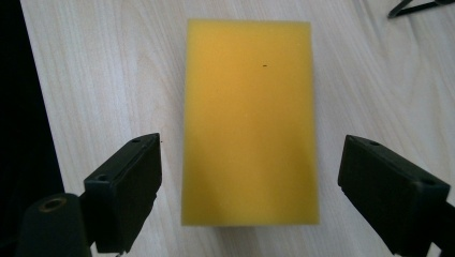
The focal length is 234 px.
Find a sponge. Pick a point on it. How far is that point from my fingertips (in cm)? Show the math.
Where the fingertips would meet: pixel (245, 141), depth ≈ 11.2 cm
Sponge: pixel (250, 117), depth ≈ 12.2 cm
Ahead = object depth − fingertip depth = 12.2 − 11.2 = 1.0 cm
Right of the fingertips ≈ 0.3 cm
Down from the fingertips ≈ -1.2 cm
Distance = √(ahead² + right² + down²) = √(1.0² + 0.3² + (-1.2)²) = 1.6 cm
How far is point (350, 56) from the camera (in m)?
0.165
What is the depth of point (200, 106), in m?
0.122
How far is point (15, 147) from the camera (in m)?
0.263
